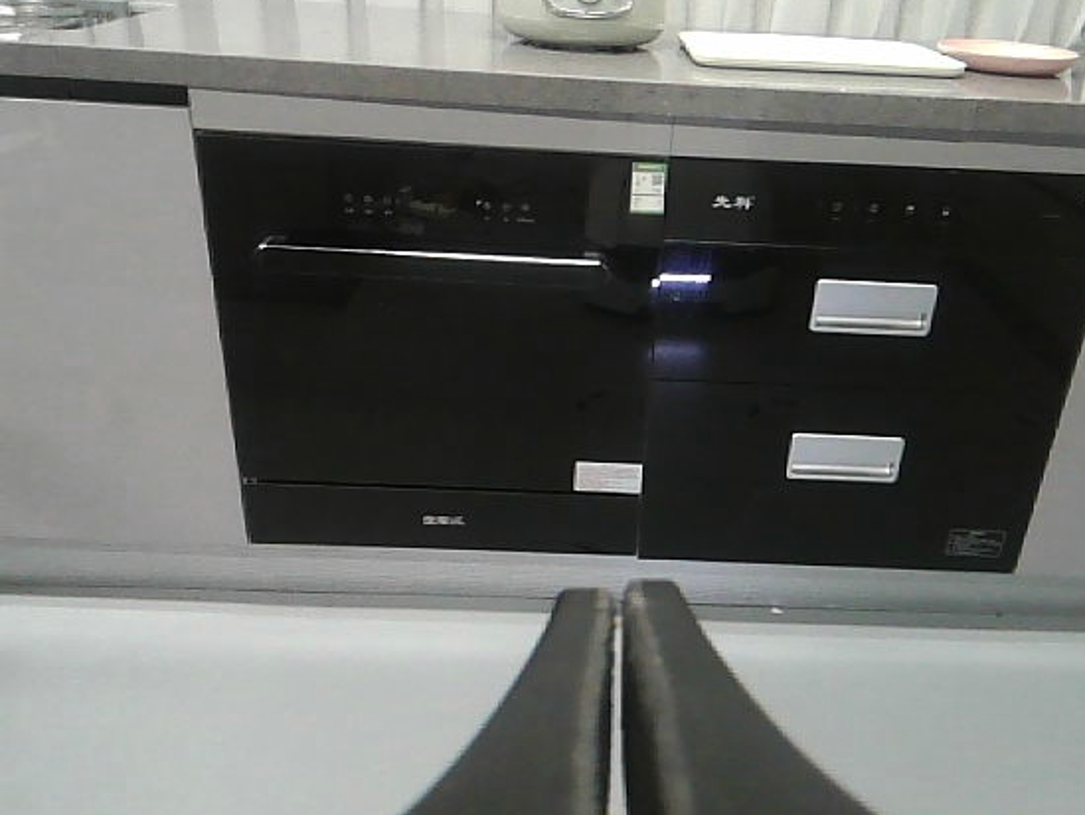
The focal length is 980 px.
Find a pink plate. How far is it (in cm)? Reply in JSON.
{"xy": [1002, 58], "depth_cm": 135.3}
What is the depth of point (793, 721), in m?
1.36
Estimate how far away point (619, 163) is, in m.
1.22
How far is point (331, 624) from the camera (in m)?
1.52
